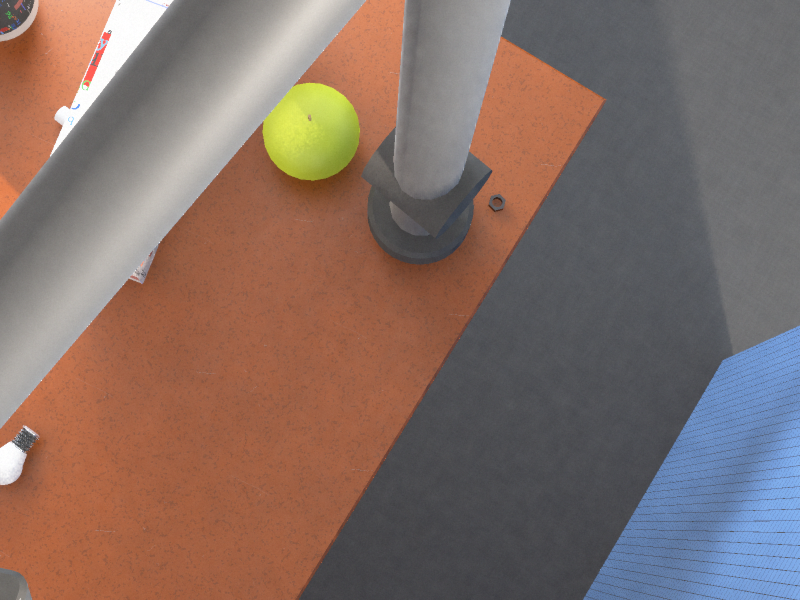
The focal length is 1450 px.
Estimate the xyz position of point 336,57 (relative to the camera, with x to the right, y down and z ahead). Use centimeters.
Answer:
(-5.4, -20.7, 123.3)

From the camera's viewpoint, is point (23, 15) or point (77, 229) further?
point (23, 15)

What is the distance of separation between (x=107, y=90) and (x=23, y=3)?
0.731 meters

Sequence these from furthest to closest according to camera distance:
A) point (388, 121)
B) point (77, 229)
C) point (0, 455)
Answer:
point (388, 121) → point (0, 455) → point (77, 229)

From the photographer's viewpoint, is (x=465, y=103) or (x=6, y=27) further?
(x=6, y=27)

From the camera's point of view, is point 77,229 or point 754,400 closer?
point 77,229

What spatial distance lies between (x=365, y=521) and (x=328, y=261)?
696 millimetres

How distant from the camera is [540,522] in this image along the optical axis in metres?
1.834

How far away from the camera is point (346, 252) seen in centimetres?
120.8

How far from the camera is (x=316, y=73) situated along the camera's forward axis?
4.037ft

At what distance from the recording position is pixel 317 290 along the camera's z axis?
1202mm

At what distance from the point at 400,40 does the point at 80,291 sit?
2.454 feet

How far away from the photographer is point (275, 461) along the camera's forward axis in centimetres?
118.0

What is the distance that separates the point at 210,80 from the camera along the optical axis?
48.8cm

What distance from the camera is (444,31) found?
68.3cm

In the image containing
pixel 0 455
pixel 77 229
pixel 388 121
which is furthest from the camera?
pixel 388 121

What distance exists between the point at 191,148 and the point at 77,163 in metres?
0.043

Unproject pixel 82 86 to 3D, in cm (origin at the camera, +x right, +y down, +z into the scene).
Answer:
(-22.3, -15.0, 101.8)

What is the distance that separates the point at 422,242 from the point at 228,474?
0.807 feet

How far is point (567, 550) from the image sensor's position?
6.002 ft

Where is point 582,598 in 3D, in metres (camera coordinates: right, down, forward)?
(0.230, 0.375, 1.821)

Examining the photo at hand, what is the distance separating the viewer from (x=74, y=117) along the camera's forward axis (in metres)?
1.015

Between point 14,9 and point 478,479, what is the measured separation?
2.972ft
